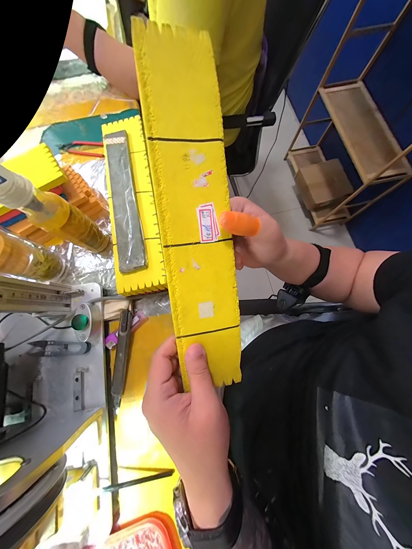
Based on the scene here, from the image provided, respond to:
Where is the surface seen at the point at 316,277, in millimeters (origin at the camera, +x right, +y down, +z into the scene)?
(176, 5, 282)

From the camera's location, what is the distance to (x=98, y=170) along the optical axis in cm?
39.5

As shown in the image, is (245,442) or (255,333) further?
(255,333)

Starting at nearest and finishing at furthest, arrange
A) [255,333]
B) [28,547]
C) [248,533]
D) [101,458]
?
[28,547]
[248,533]
[101,458]
[255,333]

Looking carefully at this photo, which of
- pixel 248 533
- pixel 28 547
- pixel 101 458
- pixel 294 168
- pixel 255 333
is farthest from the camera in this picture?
pixel 294 168

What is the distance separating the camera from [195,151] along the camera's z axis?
16.8cm

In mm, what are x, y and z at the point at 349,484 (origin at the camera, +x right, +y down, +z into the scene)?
(130, 190, 160)

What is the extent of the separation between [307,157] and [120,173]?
1496 mm

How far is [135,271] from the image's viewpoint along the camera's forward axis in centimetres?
27.6

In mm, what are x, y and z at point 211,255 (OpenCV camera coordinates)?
(5, -20, 184)

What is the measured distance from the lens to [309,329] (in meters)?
0.347

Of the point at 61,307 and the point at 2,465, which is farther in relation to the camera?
the point at 61,307

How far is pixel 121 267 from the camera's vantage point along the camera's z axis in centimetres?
27.7

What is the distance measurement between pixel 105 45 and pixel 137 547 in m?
0.916

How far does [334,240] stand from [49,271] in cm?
147.6

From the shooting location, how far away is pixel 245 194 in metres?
1.341

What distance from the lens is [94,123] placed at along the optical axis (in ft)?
1.415

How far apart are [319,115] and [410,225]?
851 mm

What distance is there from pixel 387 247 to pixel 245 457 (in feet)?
5.039

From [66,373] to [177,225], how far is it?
0.294m

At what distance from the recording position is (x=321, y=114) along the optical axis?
1.076 m

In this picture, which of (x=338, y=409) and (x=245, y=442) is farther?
(x=245, y=442)

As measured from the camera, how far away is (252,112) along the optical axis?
64.1cm
